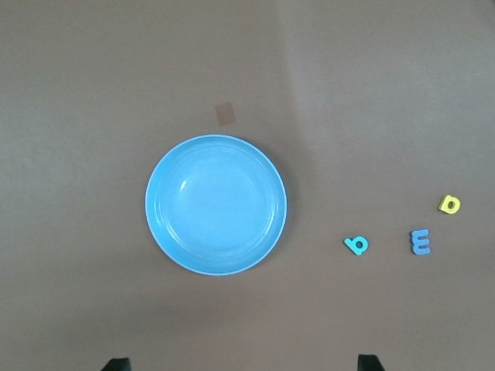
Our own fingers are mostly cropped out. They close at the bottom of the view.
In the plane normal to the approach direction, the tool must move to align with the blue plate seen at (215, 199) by three inches to the left and two inches up.
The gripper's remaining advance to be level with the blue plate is sixteen inches.
